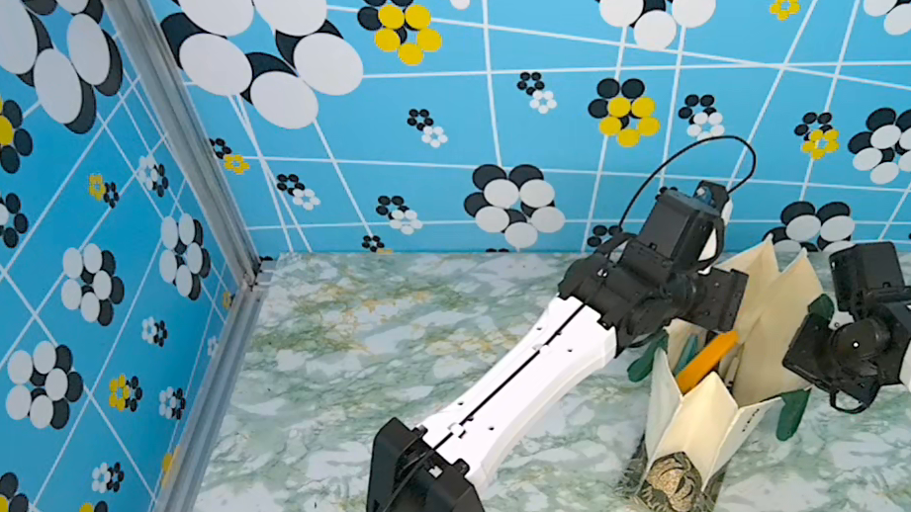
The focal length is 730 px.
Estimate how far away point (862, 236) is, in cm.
123.1
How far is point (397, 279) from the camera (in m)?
1.219
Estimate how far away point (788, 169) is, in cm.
112.9
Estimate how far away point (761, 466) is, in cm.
99.5
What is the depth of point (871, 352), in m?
0.655
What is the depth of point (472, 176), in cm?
114.5
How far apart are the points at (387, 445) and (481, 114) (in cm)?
63.5
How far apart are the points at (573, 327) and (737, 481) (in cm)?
48.1
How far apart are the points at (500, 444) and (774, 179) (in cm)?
76.6
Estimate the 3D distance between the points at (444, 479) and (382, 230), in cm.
76.4
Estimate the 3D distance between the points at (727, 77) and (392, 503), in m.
0.743
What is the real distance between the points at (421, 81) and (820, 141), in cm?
59.0
